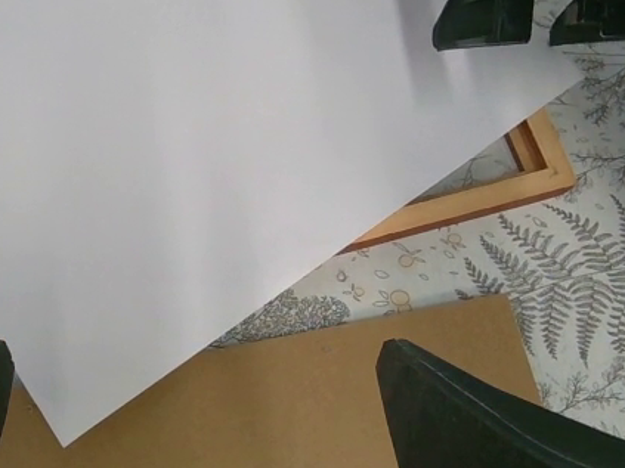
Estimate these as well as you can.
Question: What's the straight distance from the spot at (265,248) over to the spot at (163,123)?
A) 0.111 m
B) 0.195 m
Answer: A)

Question: How far away does the spot at (265,248) sit from the point where this was shot?
A) 0.199 m
B) 0.794 m
C) 1.588 m
D) 0.397 m
Answer: D)

Question: What's the camera depth reading for the spot at (467,315)?
A) 0.117 m
B) 0.263 m
C) 0.394 m
D) 0.176 m
Answer: C)

Question: Compute the norm of the vector from the spot at (455,451) to the spot at (251,349).
A) 0.272 m
B) 0.400 m
C) 0.587 m
Answer: A)

